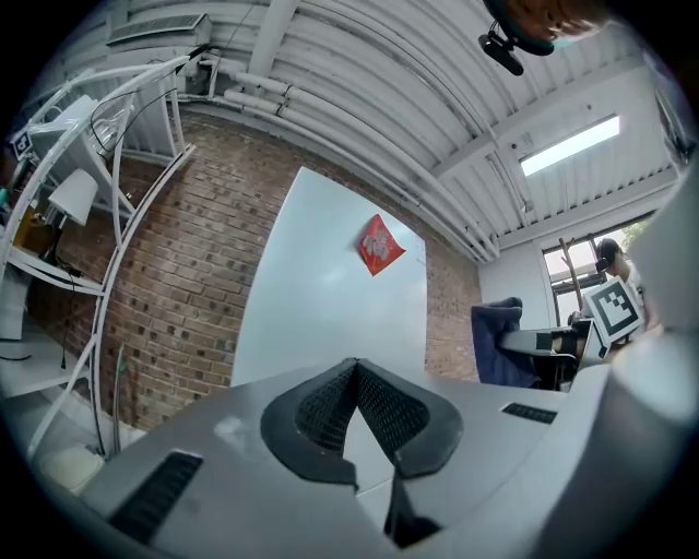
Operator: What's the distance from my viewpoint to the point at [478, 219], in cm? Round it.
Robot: About 209 cm.
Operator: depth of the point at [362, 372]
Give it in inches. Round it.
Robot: Somewhere near 4 in.
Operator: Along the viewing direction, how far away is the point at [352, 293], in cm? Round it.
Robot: It's roughly 38 cm from the lens.
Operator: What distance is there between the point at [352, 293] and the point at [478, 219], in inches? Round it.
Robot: Looks like 107 in.
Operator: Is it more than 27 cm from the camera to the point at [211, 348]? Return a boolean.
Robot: True
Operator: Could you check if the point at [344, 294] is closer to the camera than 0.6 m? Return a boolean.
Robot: True
